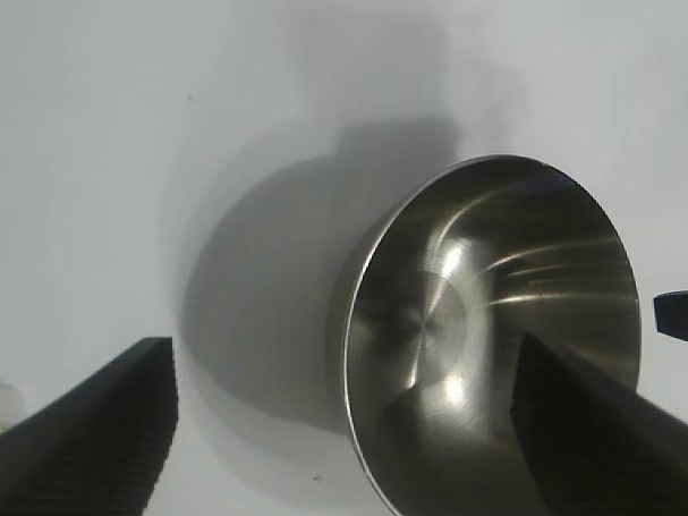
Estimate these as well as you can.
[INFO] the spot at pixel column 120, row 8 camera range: 13.1 in
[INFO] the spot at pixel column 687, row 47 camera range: 19.7 in
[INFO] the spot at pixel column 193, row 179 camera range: 13.9 in
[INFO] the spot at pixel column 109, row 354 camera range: 13.2 in
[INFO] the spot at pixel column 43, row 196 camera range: 12.4 in
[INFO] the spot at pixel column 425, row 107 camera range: 16.2 in
